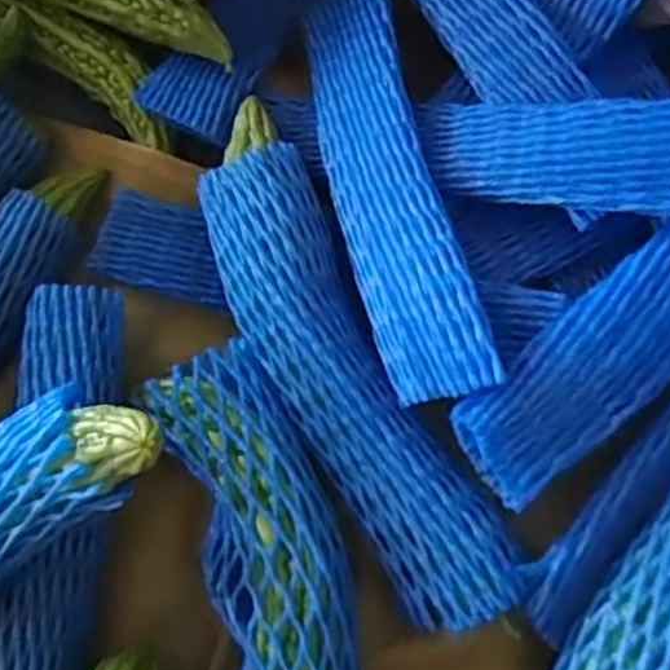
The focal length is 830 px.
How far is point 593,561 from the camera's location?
0.41 m

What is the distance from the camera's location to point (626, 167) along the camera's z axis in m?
0.40

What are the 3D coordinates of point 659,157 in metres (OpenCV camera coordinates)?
(0.145, -0.083, 0.399)

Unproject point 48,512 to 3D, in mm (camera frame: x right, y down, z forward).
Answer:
(-114, 71, 328)

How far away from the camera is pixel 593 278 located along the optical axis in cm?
45.1

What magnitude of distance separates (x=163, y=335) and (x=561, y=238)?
21.0 centimetres

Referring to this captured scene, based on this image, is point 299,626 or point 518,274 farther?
point 518,274

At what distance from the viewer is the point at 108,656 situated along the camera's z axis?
0.38m

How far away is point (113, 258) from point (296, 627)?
0.20 meters

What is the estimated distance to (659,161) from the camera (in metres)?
0.40

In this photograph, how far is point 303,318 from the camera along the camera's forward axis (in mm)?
392

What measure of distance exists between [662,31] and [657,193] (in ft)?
0.46

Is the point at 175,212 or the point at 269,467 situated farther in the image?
the point at 175,212

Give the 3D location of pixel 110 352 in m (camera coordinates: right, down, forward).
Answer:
(-0.112, 0.009, 0.407)

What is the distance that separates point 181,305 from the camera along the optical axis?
44.5 cm

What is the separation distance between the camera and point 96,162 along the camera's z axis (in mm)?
445

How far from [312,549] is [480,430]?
0.09 m

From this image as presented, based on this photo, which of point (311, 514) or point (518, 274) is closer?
point (311, 514)

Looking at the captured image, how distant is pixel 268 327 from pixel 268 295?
0.051ft

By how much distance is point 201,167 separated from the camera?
1.468 ft
